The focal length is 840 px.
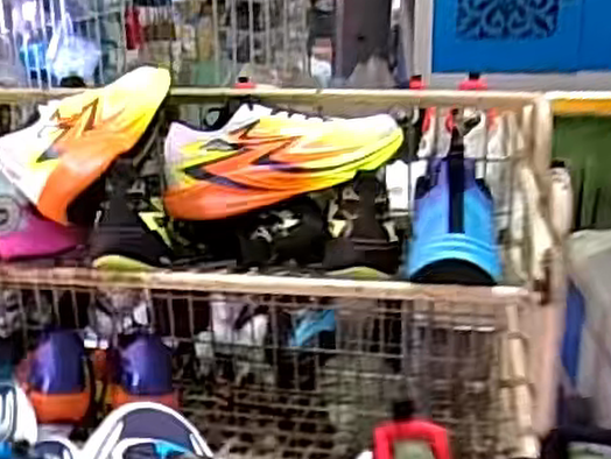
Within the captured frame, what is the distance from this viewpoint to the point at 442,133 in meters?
1.14

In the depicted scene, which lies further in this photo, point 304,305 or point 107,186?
point 304,305

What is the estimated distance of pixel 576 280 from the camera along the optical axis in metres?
1.19

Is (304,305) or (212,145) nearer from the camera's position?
(212,145)

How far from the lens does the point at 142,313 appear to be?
1.25 m

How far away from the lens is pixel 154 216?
865mm

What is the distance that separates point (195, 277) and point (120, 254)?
8.8 centimetres

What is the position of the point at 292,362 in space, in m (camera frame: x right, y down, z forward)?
(-0.019, 0.188, 1.185)

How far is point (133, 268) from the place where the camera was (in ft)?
2.75

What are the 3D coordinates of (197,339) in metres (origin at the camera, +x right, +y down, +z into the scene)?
(-0.158, 0.161, 1.221)

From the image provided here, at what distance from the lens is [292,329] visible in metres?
1.19

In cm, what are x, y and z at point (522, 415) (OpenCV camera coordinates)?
(22.6, 19.5, 90.0)

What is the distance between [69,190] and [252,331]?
446 millimetres

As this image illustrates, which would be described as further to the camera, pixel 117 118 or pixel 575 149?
pixel 575 149

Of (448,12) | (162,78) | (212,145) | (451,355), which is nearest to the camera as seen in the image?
(212,145)

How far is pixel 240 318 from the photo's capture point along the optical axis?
1210mm

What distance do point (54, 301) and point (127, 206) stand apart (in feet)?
1.47

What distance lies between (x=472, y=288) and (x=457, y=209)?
0.07 m

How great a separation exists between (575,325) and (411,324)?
22.6 cm

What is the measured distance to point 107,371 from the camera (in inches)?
40.80

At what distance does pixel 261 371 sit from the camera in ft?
3.93

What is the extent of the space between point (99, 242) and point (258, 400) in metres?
0.44

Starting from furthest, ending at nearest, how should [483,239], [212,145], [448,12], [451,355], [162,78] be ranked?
[448,12] > [451,355] > [162,78] > [212,145] > [483,239]
